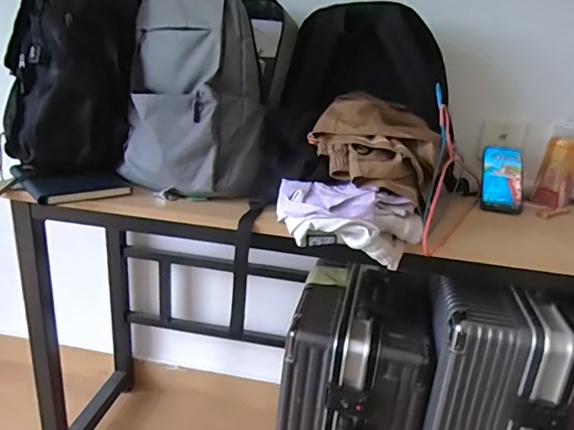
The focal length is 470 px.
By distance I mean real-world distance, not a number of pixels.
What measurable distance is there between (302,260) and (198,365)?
54.1cm

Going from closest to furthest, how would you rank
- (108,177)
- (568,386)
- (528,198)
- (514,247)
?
(568,386), (514,247), (108,177), (528,198)

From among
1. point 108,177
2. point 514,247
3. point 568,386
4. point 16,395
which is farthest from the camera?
point 16,395

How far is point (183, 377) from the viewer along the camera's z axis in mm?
1368

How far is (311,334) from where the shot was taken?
80.9 centimetres

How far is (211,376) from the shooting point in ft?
4.510

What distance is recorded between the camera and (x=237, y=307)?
82.5 cm

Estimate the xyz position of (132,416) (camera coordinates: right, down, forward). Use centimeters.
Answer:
(-42.7, 55.5, 130.6)

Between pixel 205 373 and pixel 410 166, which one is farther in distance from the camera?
pixel 205 373

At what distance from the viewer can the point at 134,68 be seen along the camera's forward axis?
886mm

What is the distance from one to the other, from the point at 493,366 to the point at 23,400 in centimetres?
112.7

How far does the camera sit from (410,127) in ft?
2.843

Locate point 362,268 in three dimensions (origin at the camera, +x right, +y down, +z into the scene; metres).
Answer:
(0.166, 0.117, 1.033)

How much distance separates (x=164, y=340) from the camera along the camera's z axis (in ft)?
4.479

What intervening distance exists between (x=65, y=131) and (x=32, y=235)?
0.206 m

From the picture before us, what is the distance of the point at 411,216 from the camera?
73.3 cm

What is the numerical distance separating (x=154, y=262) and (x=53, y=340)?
30.2 centimetres

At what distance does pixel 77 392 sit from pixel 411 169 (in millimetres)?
1105

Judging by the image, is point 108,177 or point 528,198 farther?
point 528,198

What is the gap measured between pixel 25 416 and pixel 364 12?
120.9cm

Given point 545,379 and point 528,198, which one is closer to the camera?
point 545,379

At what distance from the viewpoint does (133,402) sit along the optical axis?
1321mm

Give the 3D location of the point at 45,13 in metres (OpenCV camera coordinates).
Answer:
(-0.421, -0.352, 0.827)
